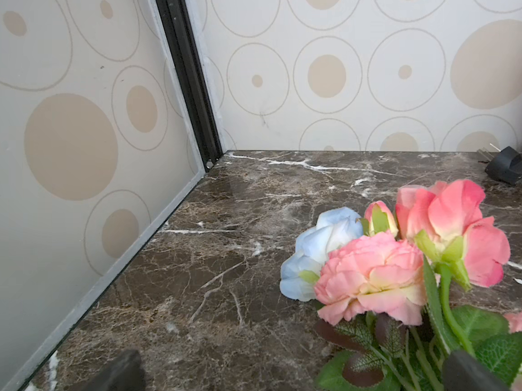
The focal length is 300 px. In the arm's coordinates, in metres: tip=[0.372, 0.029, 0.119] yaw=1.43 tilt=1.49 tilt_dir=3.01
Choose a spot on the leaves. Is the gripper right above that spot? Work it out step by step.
Leaves: at (491, 344)
Going straight down, the gripper lands: below the image
Offset right in the image ≈ 0.101 m
Offset up in the image ≈ 0.046 m
Image right, in the arm's axes = (cos(yaw), sin(yaw)) = (cos(1.43), sin(1.43)) = (0.140, 0.990)
Image up, in the arm's axes = (-sin(yaw), cos(yaw)) = (-0.990, 0.140)
Move = offset right * image right + offset up * image up = 0.101 * (0.140, 0.990) + 0.046 * (-0.990, 0.140) = (-0.031, 0.106) m
New position = tip + move = (0.372, 0.029) + (-0.031, 0.106) = (0.341, 0.135) m
Length of the move = sqrt((-0.031)^2 + 0.106^2) = 0.110 m
Lined up (within 0.02 m)? 0.110 >= 0.02, so no
